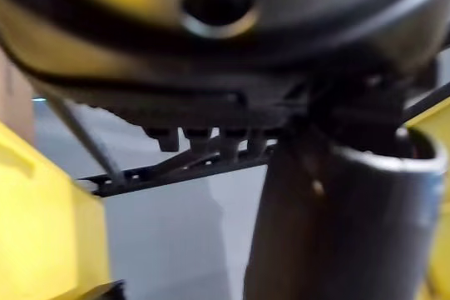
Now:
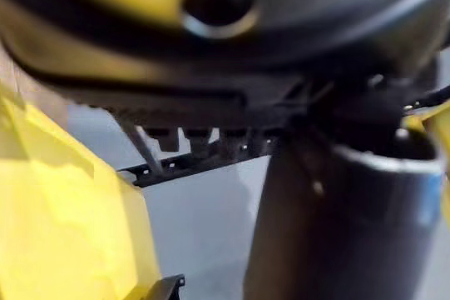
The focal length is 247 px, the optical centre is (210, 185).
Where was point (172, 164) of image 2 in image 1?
[136, 176]
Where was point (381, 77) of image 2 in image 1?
on the gripper
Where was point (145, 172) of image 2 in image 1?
[108, 182]
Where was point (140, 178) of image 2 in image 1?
[101, 188]
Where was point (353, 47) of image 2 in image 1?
on the gripper
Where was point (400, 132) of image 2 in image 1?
on the gripper
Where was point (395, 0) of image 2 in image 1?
on the gripper
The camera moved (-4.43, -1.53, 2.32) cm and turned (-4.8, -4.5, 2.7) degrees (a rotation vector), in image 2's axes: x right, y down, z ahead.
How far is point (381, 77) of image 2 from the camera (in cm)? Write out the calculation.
In image 1: it moves with the camera, so can't triangulate
Depth ≈ 4.4 cm
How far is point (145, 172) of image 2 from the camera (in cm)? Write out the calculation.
In image 1: (108, 182)
Lens distortion: small
Corrected for the turn = (108, 182) rotated by (4.8, 4.5, -2.7) degrees = (129, 166)
Shift in x = 129 - 145 = -16 px
Pixels from centre = 129 - 210 = -81 px
Depth = (focal length · move right - pixels from centre · move ahead) / shift = (247 · (-4.43) - (-81) · 2.32) / (-16) = (-1094.21 - (-187.92)) / (-16) = -906.29 / (-16) = 56.6 cm
